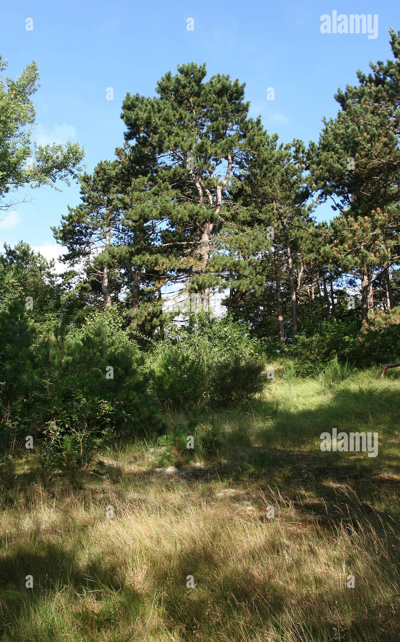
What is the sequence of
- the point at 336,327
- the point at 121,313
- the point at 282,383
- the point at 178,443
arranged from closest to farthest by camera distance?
the point at 178,443, the point at 282,383, the point at 336,327, the point at 121,313

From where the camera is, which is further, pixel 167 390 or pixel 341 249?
pixel 341 249

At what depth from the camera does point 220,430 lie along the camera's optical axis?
7.93 m

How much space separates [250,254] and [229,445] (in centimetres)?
1602

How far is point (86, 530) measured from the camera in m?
3.86

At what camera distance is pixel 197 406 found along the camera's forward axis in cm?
1036

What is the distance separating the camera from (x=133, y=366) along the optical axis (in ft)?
26.2

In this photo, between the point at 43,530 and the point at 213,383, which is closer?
the point at 43,530

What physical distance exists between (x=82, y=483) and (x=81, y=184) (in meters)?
26.2

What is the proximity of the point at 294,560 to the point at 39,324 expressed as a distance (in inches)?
951

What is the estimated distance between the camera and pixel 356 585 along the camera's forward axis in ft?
9.28

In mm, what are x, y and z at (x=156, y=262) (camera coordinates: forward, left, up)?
(22701, 2196, 2979)

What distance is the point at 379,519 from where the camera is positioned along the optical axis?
12.0 feet

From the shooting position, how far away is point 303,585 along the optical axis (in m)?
2.89

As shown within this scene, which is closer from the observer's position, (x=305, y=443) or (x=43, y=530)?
(x=43, y=530)

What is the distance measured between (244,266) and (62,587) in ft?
64.8

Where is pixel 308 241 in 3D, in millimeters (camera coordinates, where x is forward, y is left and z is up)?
(25917, -6209, 4546)

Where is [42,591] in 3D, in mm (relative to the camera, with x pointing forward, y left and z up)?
(2843, 1019, -1751)

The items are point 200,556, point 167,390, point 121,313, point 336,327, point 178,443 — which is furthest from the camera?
point 121,313

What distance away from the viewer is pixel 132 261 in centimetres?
2322

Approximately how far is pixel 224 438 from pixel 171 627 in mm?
4926

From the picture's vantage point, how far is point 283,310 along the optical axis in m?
33.0

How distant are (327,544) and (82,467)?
142 inches
